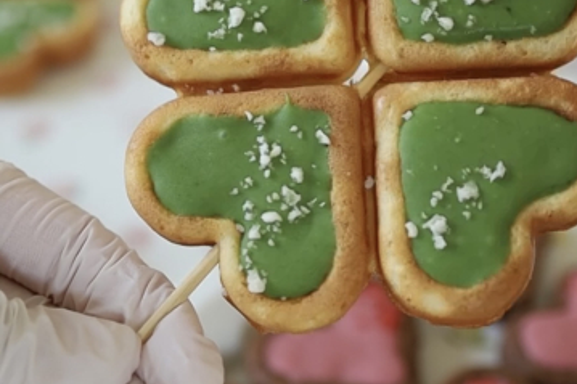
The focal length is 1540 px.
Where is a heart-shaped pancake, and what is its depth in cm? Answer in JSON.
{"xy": [481, 185], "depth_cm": 31.1}
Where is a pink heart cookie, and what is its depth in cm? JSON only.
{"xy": [343, 363], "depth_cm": 43.3}
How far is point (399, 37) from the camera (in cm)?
32.1
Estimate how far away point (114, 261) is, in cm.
34.2
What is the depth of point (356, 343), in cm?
44.0
